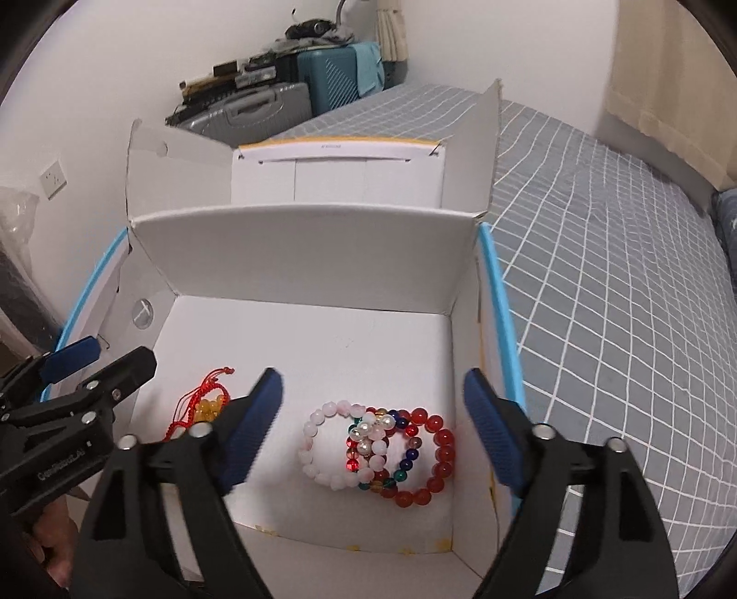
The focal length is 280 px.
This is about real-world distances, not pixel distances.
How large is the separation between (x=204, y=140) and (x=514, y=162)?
25.47 inches

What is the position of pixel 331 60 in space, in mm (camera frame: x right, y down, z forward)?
(-154, -822, 706)

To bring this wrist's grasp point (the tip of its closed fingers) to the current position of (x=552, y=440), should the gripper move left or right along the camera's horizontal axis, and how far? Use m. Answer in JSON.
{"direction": "right", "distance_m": 0.049}

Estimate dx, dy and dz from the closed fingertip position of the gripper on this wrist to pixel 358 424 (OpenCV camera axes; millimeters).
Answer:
(-14, 56, 66)

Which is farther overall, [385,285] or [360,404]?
[385,285]

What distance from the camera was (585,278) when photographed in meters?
0.323

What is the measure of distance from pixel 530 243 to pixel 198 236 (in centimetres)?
41.4

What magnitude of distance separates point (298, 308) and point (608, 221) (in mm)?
623

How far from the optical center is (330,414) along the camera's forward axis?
212mm

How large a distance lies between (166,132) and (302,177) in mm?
222

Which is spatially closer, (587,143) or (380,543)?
(380,543)

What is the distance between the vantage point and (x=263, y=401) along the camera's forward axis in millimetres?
90

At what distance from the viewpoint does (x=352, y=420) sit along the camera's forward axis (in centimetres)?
21.5

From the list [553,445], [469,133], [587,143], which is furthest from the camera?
[587,143]

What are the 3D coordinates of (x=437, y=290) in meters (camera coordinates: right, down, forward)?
(0.055, -0.008, 0.249)

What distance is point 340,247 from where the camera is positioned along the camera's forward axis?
219 millimetres

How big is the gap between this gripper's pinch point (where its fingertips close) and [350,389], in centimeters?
11.2

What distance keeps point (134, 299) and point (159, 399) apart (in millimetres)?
108

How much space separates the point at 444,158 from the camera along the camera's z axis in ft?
1.242

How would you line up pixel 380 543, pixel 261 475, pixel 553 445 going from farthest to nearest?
pixel 261 475 → pixel 380 543 → pixel 553 445

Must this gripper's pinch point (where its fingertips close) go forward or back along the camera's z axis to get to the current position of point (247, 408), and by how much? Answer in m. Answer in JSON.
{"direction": "back", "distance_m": 0.049}

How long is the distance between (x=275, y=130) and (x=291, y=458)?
2.885ft

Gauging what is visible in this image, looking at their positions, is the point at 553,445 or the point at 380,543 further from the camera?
the point at 380,543

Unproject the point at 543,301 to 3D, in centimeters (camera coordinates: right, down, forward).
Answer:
(19.7, 0.2, 29.3)

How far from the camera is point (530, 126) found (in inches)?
27.53

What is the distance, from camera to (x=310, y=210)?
7.62 inches

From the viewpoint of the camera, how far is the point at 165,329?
0.264 metres
